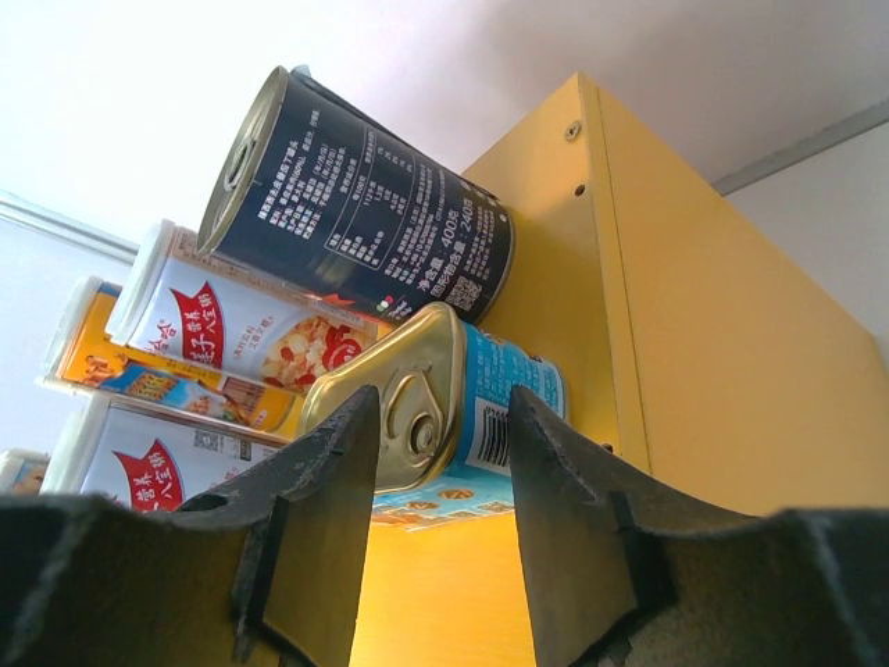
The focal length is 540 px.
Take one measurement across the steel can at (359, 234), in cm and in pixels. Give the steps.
Real size ≈ 6.6 cm
Endpoints: (333, 301), (397, 138)
Size in the image = √((397 − 333)² + (301 − 138)²) = 175 px
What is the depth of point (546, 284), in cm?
20.2
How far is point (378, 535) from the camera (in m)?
0.235
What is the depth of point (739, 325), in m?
0.241
